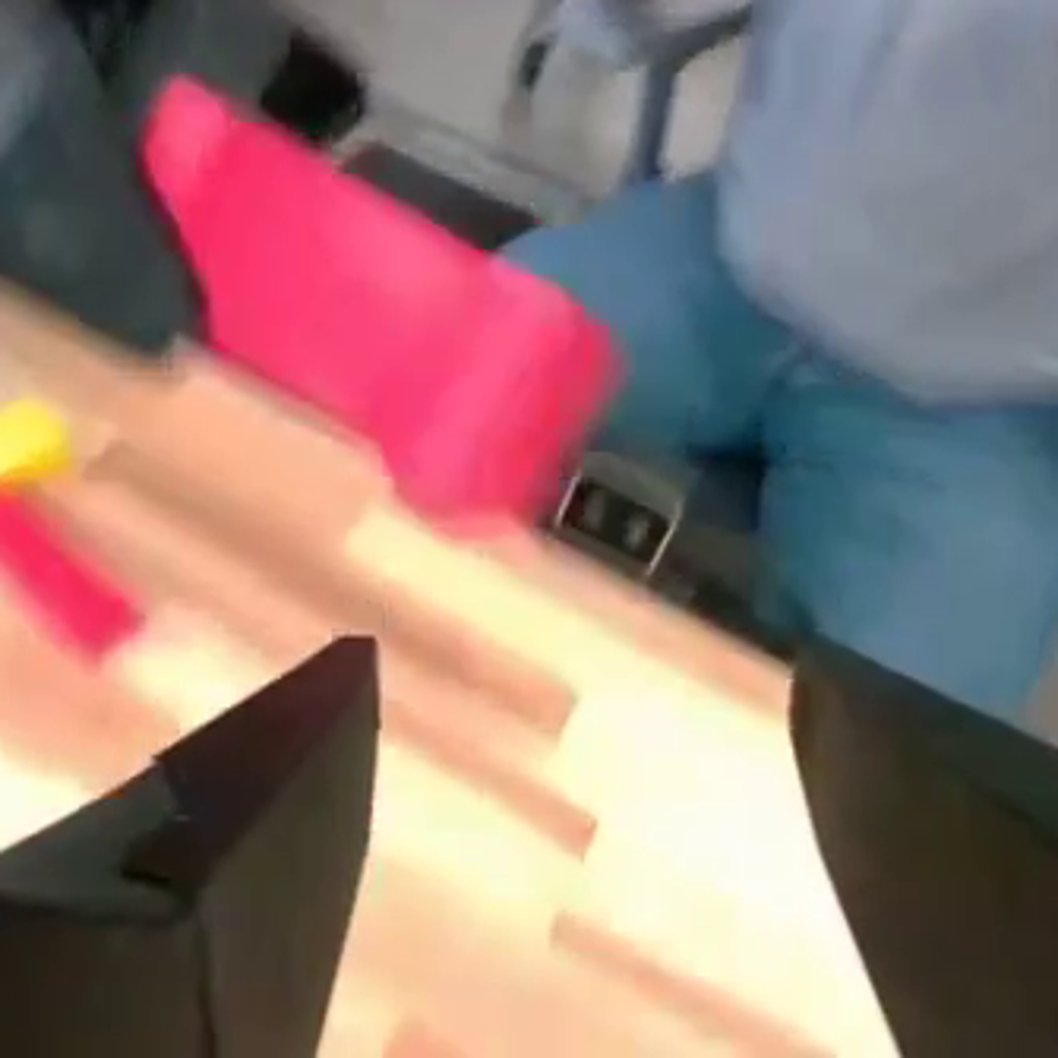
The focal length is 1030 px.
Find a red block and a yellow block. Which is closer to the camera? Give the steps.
Red block: pixel (437, 348), depth ≈ 12.3 cm
Yellow block: pixel (11, 453), depth ≈ 38.2 cm
Comparison: 12.3 < 38.2
Answer: red block
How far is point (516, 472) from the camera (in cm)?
12.2
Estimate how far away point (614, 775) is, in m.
0.37
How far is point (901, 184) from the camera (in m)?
0.70
